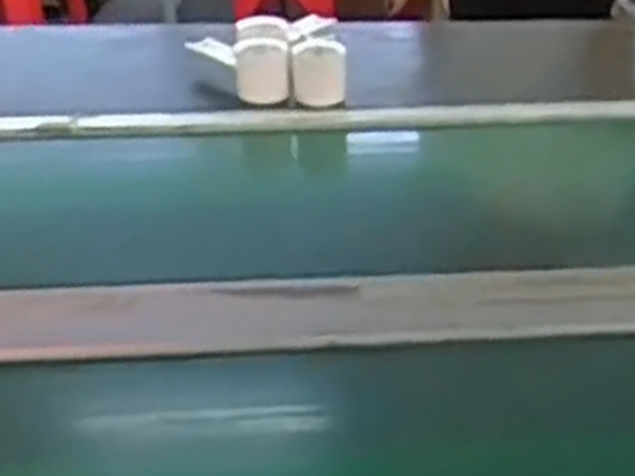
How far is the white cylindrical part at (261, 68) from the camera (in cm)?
116.9
